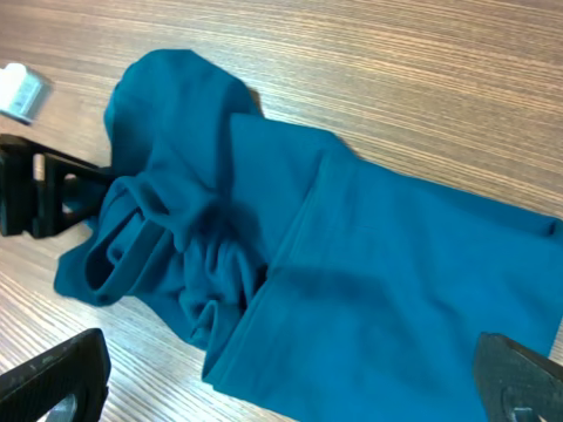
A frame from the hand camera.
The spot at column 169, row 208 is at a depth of 0.31 metres.
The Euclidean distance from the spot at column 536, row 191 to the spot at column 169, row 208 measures 0.28 metres.
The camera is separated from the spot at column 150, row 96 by 0.35 metres.
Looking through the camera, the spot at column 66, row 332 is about 0.41 metres away.
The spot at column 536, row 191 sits 0.27 metres from the camera.
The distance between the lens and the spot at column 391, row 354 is 0.26 metres.
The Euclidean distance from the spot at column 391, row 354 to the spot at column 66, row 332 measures 0.34 metres.
